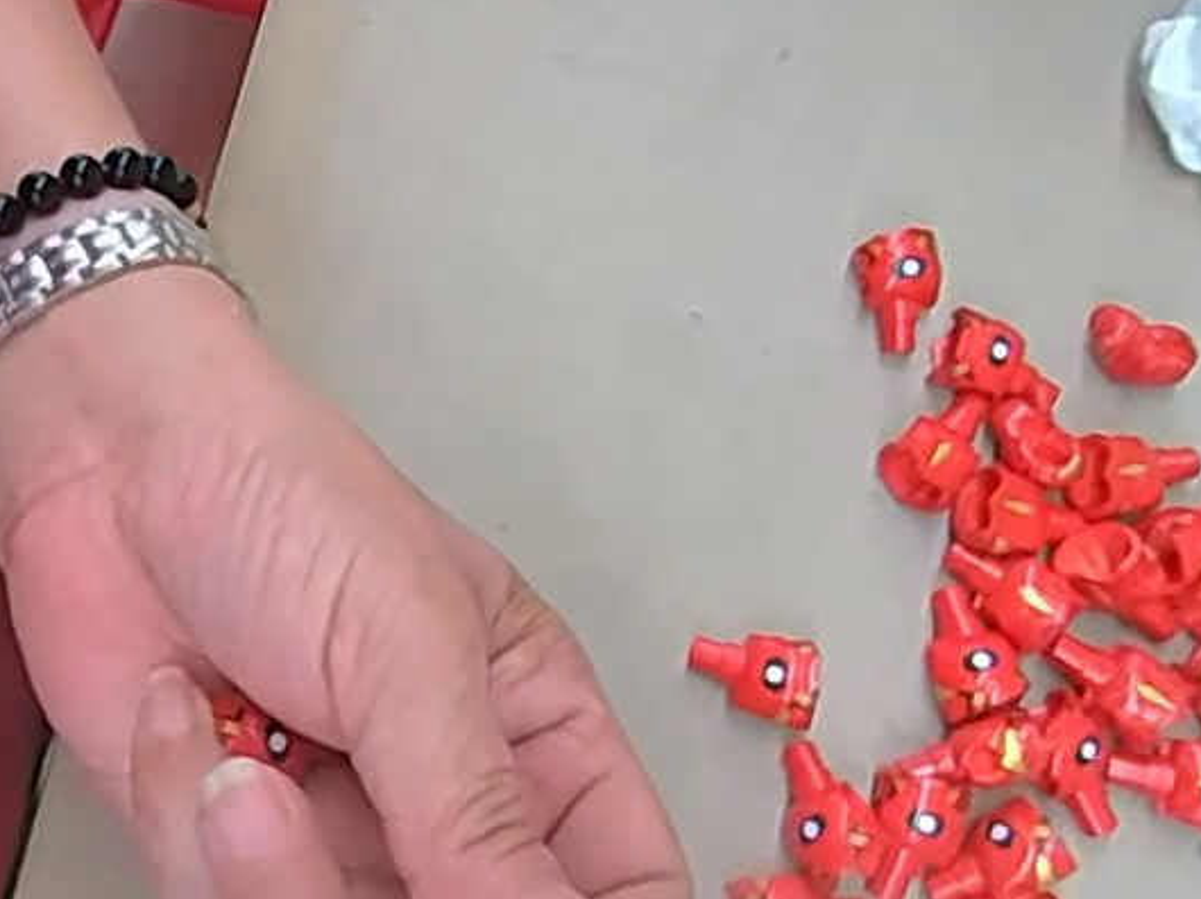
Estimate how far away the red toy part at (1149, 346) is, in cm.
27.6
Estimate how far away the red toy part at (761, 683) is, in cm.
26.2
